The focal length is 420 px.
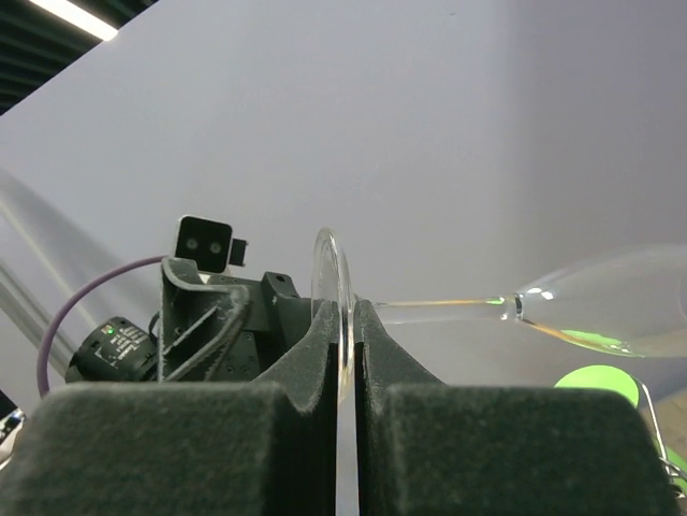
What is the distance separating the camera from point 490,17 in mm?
571

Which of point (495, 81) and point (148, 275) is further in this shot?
point (148, 275)

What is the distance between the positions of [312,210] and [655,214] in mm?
531

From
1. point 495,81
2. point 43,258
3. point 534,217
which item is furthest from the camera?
point 43,258

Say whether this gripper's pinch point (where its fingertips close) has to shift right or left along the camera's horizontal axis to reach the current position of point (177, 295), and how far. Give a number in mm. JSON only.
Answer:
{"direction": "left", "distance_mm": 106}

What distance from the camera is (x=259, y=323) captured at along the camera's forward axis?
0.288 metres

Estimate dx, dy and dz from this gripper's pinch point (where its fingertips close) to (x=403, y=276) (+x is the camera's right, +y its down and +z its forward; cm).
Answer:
(8.5, 0.5, 52.6)

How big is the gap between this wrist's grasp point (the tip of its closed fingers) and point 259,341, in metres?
0.152

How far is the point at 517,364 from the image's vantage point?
0.721 metres

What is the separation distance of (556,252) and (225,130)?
54.2cm

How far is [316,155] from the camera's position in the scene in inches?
24.82

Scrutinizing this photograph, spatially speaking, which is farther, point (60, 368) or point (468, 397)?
point (60, 368)

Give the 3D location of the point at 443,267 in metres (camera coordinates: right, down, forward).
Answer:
(0.148, 0.005, 0.669)

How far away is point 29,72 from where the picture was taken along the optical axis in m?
2.780

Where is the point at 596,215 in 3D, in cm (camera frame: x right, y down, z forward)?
(37.9, -7.4, 64.5)

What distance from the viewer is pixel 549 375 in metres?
0.726

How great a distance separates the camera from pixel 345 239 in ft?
2.178

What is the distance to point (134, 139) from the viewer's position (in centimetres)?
63.4

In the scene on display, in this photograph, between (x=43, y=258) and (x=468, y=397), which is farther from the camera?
(x=43, y=258)

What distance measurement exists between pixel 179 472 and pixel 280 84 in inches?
25.20

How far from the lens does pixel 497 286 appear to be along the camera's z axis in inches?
26.63

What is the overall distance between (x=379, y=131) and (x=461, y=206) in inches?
6.58

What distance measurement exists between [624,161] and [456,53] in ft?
0.978

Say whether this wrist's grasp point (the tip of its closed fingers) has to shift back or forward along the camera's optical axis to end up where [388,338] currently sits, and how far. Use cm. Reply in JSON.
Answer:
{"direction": "back", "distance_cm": 4.3}

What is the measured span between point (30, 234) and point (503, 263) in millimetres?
776

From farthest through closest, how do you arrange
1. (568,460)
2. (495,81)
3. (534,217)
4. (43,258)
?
(43,258) > (534,217) > (495,81) > (568,460)

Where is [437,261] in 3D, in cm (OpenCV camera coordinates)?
(13.7, -0.3, 66.7)
